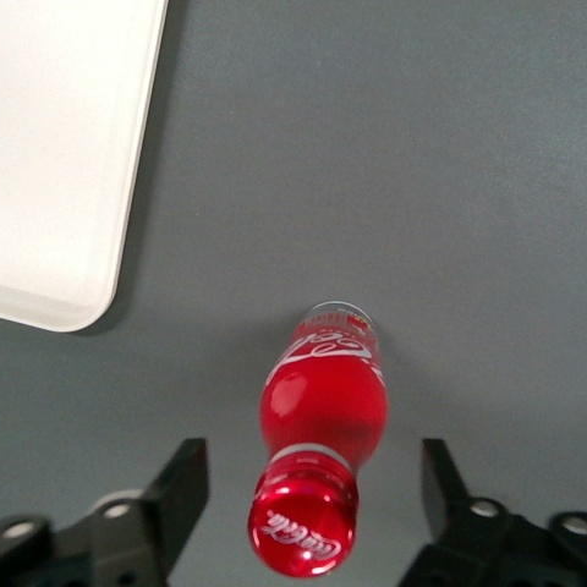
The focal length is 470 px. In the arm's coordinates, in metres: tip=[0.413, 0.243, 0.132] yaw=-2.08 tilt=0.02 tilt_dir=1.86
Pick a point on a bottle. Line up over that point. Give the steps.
Bottle: pixel (322, 417)
Spot straight below the gripper: (308, 455)
Offset right in the picture ≈ 0.003 m
Offset up in the picture ≈ 0.009 m
Picture right, in the arm's axes = (cos(yaw), sin(yaw)) = (cos(-2.08), sin(-2.08)) = (-0.487, -0.873)
Picture up, in the arm's axes = (-sin(yaw), cos(yaw)) = (0.873, -0.487)
Move = offset right · picture right + offset up · picture up = 0.003 · (-0.487, -0.873) + 0.009 · (0.873, -0.487) = (0.006, -0.007) m
Goal = tip + move = (0.413, 0.243) + (0.006, -0.007) = (0.419, 0.236) m
Length of the move = √(0.006² + (-0.007)²) = 0.009 m
Lined up to begin with (within 0.02 m)? 0.009 < 0.02, so yes
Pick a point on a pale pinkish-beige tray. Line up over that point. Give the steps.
Pale pinkish-beige tray: pixel (40, 147)
Spot straight below the gripper: (308, 455)
Offset right in the picture ≈ -0.169 m
Offset up in the picture ≈ 0.127 m
Picture right, in the arm's axes = (cos(yaw), sin(yaw)) = (cos(-2.08), sin(-2.08)) = (-0.487, -0.873)
Picture up, in the arm's axes = (-sin(yaw), cos(yaw)) = (0.873, -0.487)
Move = offset right · picture right + offset up · picture up = -0.169 · (-0.487, -0.873) + 0.127 · (0.873, -0.487) = (0.193, 0.086) m
Goal = tip + move = (0.413, 0.243) + (0.193, 0.086) = (0.606, 0.329) m
Length of the move = √(0.193² + 0.086²) = 0.211 m
Lined up to begin with (within 0.02 m)? 0.211 ≥ 0.02, so no
